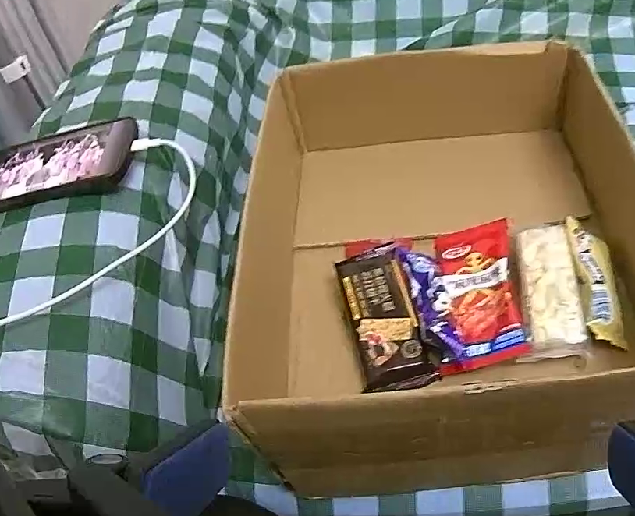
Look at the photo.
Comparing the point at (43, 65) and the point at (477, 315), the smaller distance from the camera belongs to the point at (477, 315).
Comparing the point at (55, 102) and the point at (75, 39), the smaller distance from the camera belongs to the point at (55, 102).
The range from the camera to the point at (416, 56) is 49.6 cm.
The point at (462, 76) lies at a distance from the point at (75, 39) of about 87.2 cm.
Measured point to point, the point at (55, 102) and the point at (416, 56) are 35.5 cm apart.
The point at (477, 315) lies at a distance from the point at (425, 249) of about 9.2 cm.
